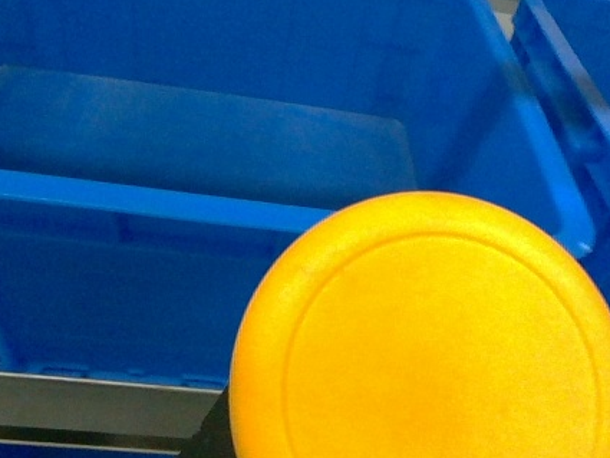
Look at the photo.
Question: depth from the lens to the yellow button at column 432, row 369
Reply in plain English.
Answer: Depth: 0.064m.

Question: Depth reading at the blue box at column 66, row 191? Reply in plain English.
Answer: 0.230m, roughly.

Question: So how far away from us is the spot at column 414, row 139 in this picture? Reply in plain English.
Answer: Roughly 0.540m.

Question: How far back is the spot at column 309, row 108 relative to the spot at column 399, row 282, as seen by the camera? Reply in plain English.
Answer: 0.501m farther.

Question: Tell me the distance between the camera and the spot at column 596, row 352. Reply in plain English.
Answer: It's 0.064m away.

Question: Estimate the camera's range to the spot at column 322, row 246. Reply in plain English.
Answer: Its depth is about 0.065m.

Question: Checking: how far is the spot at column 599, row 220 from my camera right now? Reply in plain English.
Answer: Maybe 0.347m.

